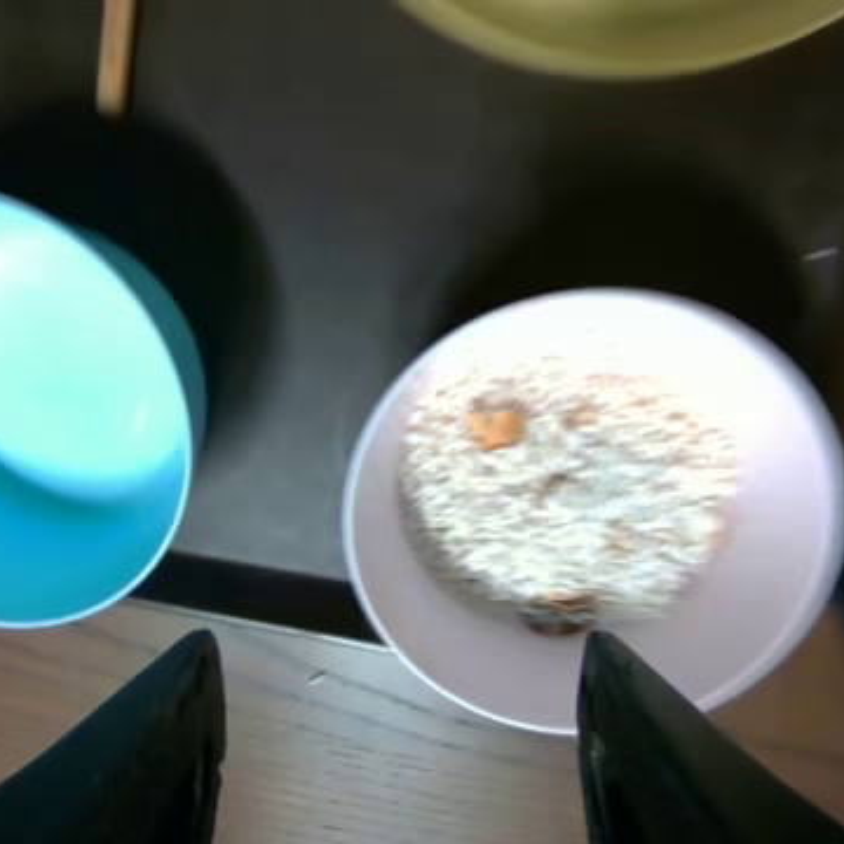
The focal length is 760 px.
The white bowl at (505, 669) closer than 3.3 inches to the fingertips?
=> No.
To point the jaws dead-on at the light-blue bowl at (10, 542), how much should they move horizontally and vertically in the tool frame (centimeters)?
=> Go 11.9 centimeters left and 6.2 centimeters down.
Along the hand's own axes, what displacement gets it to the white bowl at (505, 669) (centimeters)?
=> The gripper should go 3.2 centimeters right, 8.6 centimeters down and 9.8 centimeters forward.
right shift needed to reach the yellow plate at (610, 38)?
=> Yes.
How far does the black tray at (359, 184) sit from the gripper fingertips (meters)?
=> 0.156 meters away.
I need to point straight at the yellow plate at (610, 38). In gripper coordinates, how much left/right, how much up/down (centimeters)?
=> Shift 5.4 centimeters right and 7.9 centimeters up.
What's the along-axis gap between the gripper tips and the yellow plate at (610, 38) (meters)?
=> 0.141 meters along the approach axis.
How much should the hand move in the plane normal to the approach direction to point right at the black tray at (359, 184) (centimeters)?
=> In the end effector's frame, pointing the fingers straight at the black tray at (359, 184) calls for a shift of 1.0 centimeters left and 4.3 centimeters up.
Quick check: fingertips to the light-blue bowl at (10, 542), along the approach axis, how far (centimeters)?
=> The light-blue bowl at (10, 542): 12.6 centimeters.
